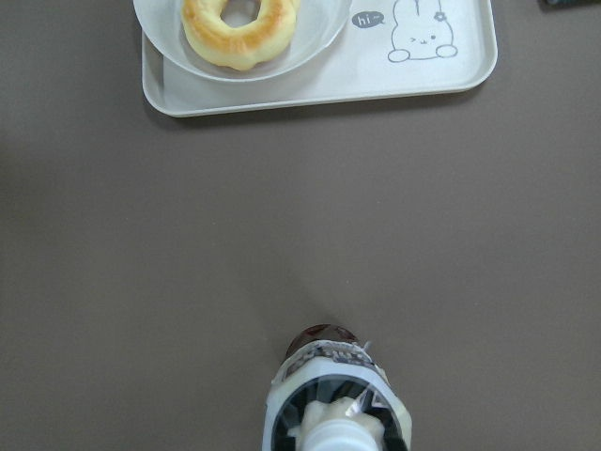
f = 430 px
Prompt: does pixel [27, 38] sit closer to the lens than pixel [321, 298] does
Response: Nope

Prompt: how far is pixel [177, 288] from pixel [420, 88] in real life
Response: 0.268 m

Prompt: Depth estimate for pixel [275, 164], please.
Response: 0.375 m

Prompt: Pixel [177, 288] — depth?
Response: 0.364 m

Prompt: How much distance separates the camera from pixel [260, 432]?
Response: 0.341 m

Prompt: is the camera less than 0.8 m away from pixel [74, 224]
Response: Yep

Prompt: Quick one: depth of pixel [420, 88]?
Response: 0.373 m

